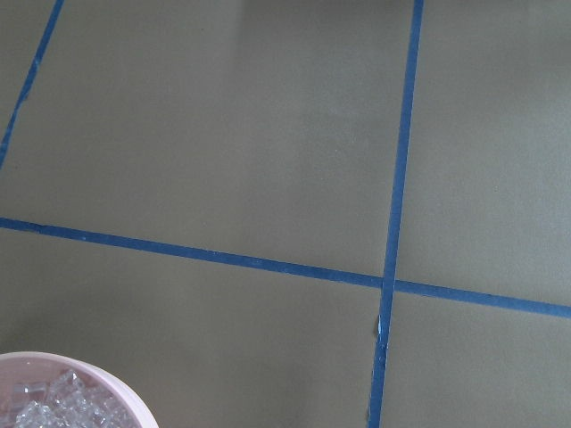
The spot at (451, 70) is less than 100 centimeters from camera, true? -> Yes
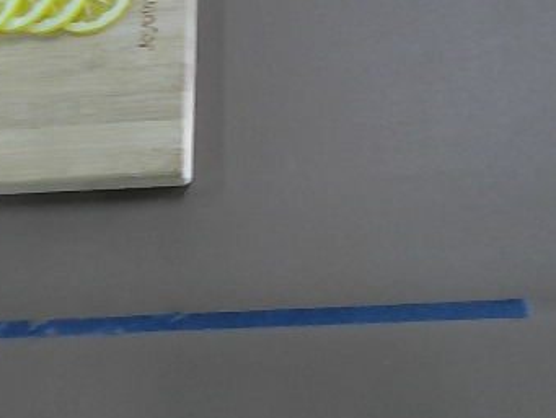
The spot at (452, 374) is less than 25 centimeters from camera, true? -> No
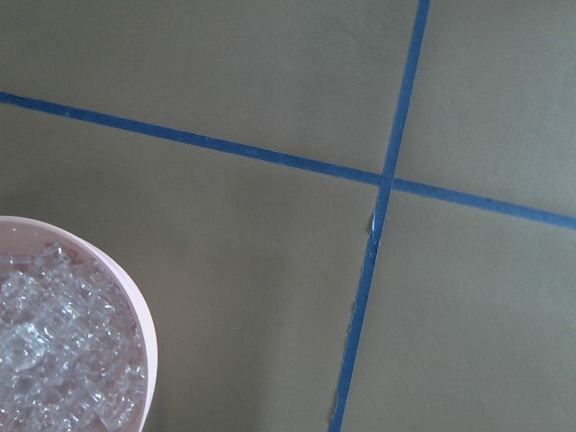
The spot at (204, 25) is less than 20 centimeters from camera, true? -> No
